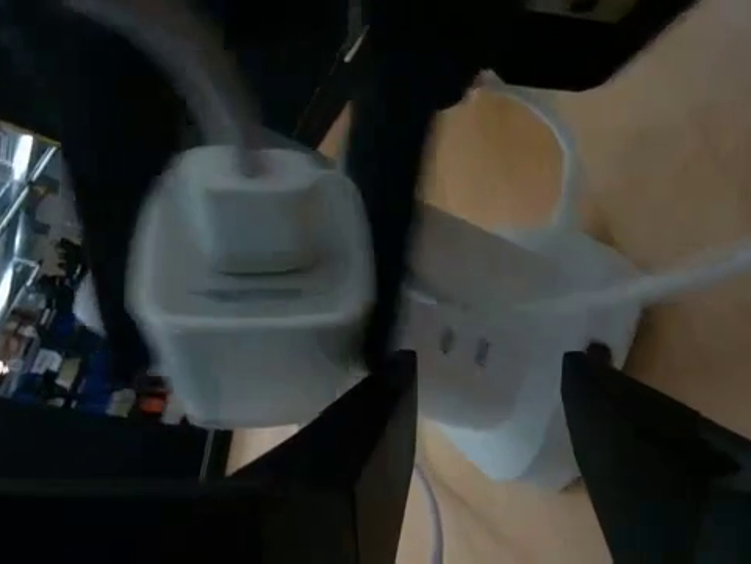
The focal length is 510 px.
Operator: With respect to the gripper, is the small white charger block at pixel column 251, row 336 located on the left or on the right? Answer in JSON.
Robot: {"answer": "left"}
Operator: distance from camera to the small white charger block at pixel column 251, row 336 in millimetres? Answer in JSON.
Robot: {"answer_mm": 77}
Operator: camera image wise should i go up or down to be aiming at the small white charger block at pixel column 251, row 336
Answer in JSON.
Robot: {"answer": "up"}
